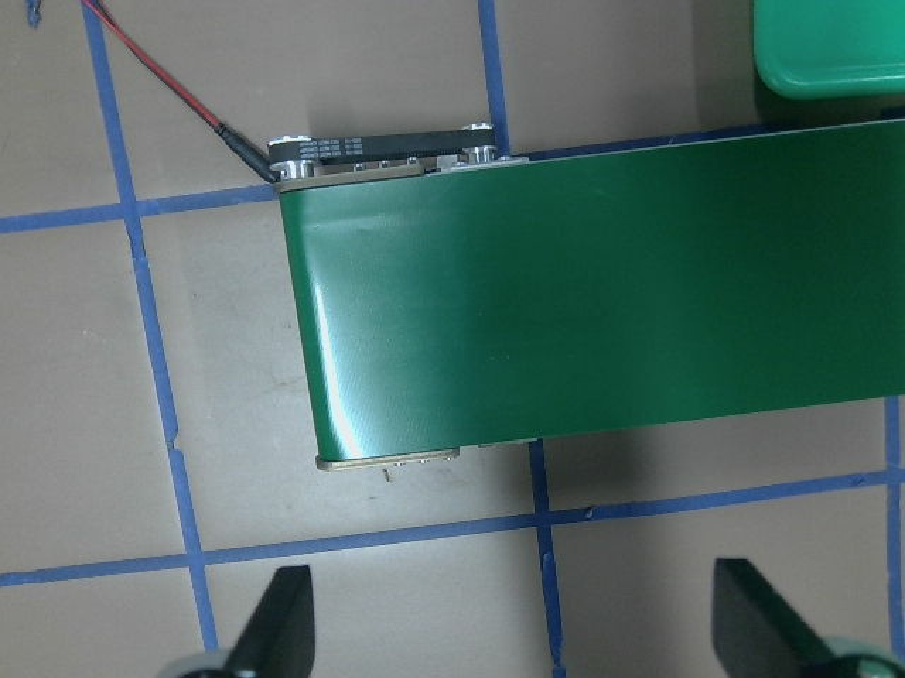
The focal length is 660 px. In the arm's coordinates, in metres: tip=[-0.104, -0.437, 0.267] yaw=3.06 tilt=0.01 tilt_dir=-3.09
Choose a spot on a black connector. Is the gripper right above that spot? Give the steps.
Black connector: pixel (234, 140)
Going straight down, the gripper lands at: (477, 405)
Error right in the picture ≈ -0.144 m
Error up in the picture ≈ 0.157 m
Picture right, in the arm's axes = (cos(yaw), sin(yaw)) = (cos(3.06), sin(3.06)) = (-0.997, 0.082)
Picture up, in the arm's axes = (-sin(yaw), cos(yaw)) = (-0.082, -0.997)
Move = error right * picture right + error up * picture up = -0.144 * (-0.997, 0.082) + 0.157 * (-0.082, -0.997) = (0.131, -0.168) m
Target = tip + move = (-0.104, -0.437) + (0.131, -0.168) = (0.027, -0.605) m
Length of the move = sqrt(0.131^2 + (-0.168)^2) = 0.213 m
Lined up (within 0.02 m)? 0.213 >= 0.02, so no
